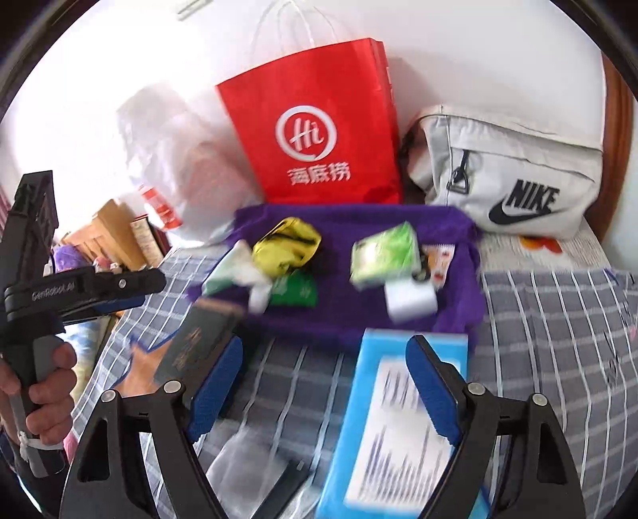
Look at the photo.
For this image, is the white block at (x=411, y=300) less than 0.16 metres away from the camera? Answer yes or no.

No

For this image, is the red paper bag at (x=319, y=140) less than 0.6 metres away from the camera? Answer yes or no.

Yes

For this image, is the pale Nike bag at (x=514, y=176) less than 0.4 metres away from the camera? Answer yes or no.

Yes

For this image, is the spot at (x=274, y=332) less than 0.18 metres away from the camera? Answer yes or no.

No

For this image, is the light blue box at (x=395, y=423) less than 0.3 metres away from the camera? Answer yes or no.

Yes

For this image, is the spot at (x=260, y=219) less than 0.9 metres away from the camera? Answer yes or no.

Yes

